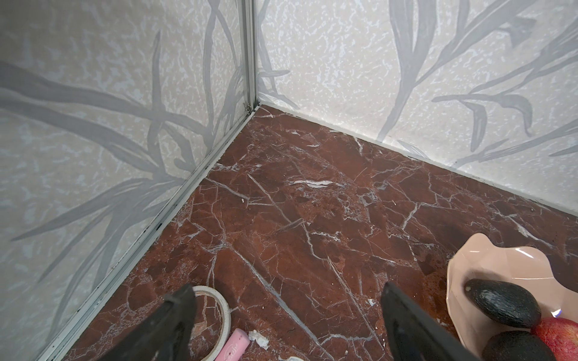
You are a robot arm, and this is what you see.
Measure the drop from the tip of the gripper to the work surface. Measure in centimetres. 25.4
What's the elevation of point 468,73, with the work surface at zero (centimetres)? 18.7
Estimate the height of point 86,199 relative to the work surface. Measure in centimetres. 8.6
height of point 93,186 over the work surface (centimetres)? 9.5
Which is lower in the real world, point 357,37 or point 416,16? point 357,37
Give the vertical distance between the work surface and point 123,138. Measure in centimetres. 12.2
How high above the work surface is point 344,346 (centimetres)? 0.0
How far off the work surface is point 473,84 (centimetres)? 17.2
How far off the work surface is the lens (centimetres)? 35.9
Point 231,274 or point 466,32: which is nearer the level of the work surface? point 231,274
